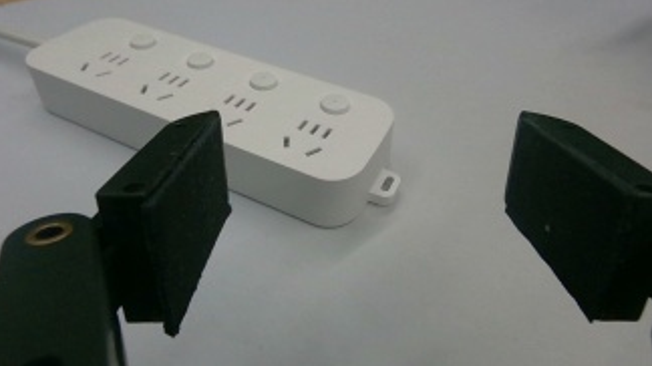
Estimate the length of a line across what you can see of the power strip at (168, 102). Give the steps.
Real span ≈ 21.2 cm
Edges: (29, 56), (400, 179)
Apparent span = √((400 − 29)² + (179 − 56)²) = 391 px
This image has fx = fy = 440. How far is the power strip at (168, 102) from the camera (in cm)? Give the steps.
Distance from the camera = focal length × real span / apparent span = 440 × 21.2 / 391 = 23.9 cm
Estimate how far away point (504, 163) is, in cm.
24.5
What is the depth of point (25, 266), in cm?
6.5
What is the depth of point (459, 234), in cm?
20.6
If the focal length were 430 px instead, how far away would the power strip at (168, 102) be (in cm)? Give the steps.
Distance from the camera = focal length × real span / apparent span = 430 × 21.2 / 391 = 23.3 cm
